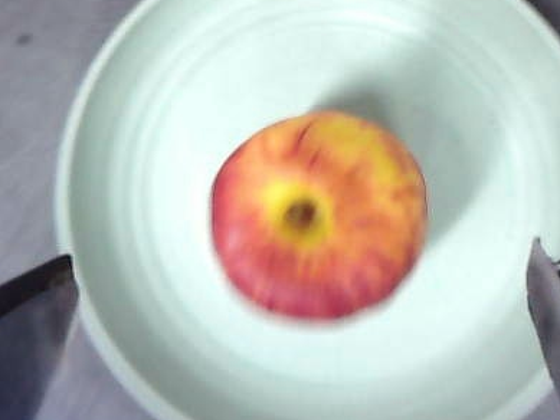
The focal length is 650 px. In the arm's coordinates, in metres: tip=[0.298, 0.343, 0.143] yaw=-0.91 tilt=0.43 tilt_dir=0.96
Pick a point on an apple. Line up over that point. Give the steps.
Apple: pixel (318, 200)
Going straight down, the gripper lands at: (332, 247)
Offset right in the image ≈ -0.004 m
Offset up in the image ≈ 0.013 m
Image right, in the arm's axes = (cos(yaw), sin(yaw)) = (cos(-0.91), sin(-0.91)) = (0.614, -0.790)
Image up, in the arm's axes = (-sin(yaw), cos(yaw)) = (0.790, 0.614)
Move = offset right × image right + offset up × image up = -0.004 × (0.614, -0.790) + 0.013 × (0.790, 0.614) = (0.008, 0.011) m
Goal = tip + move = (0.298, 0.343) + (0.008, 0.011) = (0.306, 0.354) m
Length of the move = √(0.008² + 0.011²) = 0.014 m
Already lined up (within 0.02 m)? 0.014 < 0.02, so yes
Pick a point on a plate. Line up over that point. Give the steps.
Plate: pixel (376, 25)
Going straight down, the gripper lands at: (332, 247)
Offset right in the image ≈ 0.010 m
Offset up in the image ≈ 0.078 m
Image right, in the arm's axes = (cos(yaw), sin(yaw)) = (cos(-0.91), sin(-0.91)) = (0.614, -0.790)
Image up, in the arm's axes = (-sin(yaw), cos(yaw)) = (0.790, 0.614)
Move = offset right × image right + offset up × image up = 0.010 × (0.614, -0.790) + 0.078 × (0.790, 0.614) = (0.068, 0.040) m
Goal = tip + move = (0.298, 0.343) + (0.068, 0.040) = (0.366, 0.383) m
Length of the move = √(0.068² + 0.040²) = 0.079 m
Already lined up (within 0.02 m)? 0.079 ≥ 0.02, so no
